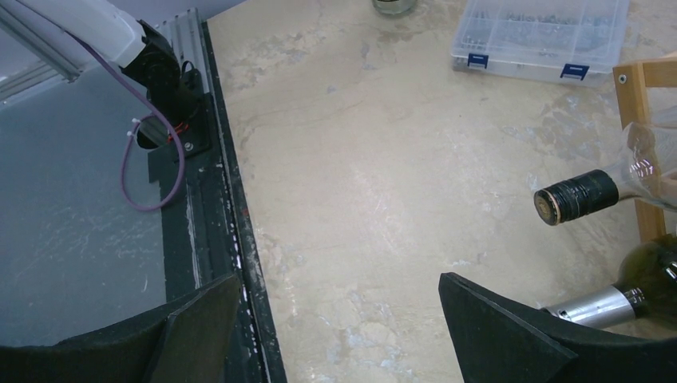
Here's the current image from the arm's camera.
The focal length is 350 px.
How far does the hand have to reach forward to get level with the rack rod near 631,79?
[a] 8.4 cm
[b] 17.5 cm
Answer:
b
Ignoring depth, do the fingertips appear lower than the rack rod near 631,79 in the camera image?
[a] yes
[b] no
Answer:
a
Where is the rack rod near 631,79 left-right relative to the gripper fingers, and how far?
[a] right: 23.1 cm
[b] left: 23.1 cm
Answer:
a
